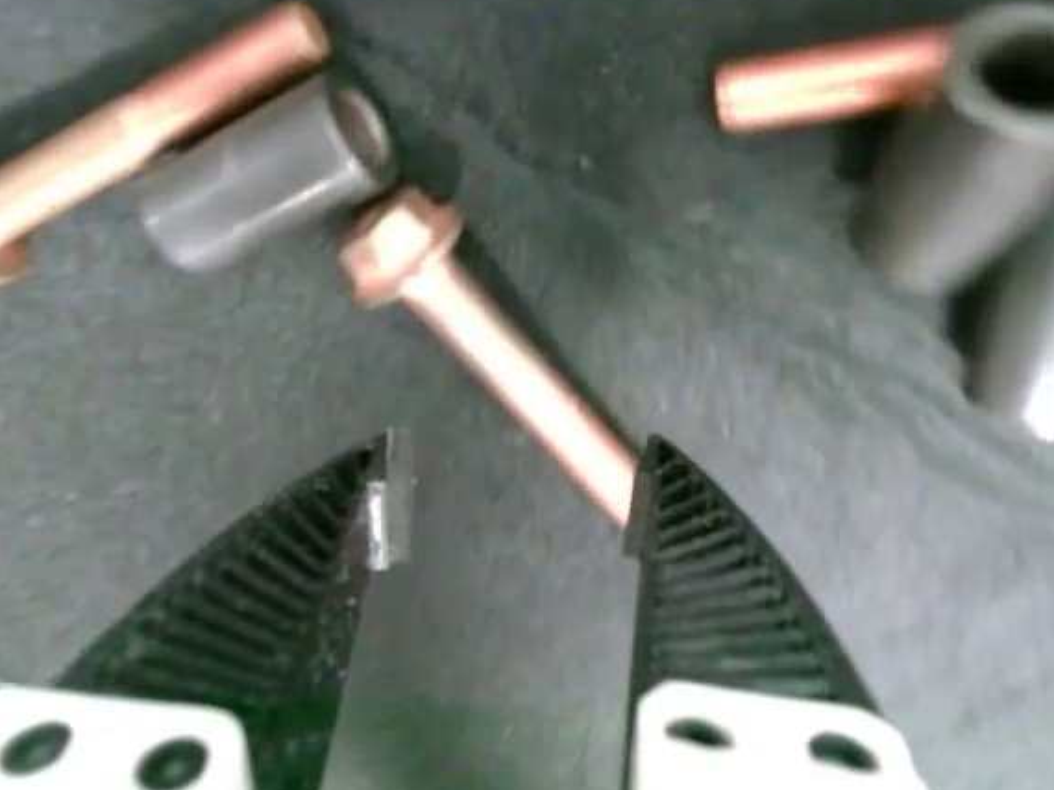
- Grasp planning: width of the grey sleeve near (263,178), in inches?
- around 0.7 inches
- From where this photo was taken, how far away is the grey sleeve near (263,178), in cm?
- around 11.9 centimeters
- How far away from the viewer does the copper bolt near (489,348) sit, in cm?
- around 13.1 centimeters
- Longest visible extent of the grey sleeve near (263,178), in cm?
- around 3.9 centimeters
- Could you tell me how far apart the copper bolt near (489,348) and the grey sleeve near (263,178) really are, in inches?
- around 1.7 inches
